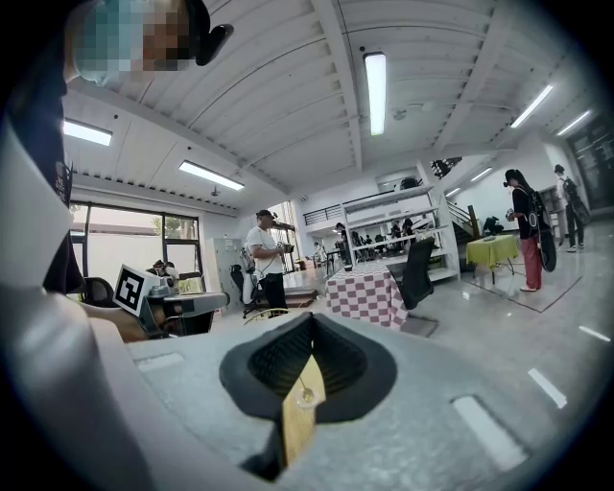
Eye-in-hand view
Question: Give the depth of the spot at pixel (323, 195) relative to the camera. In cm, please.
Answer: 569.5cm.

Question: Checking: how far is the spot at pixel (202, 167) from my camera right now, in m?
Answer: 1.748m.

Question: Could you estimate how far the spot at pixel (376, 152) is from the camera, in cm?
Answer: 278.5cm.

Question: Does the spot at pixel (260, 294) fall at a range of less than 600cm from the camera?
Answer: Yes.

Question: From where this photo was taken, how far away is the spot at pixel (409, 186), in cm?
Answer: 244.0cm.

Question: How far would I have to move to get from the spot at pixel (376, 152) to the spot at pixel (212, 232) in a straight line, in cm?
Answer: 469.1cm.

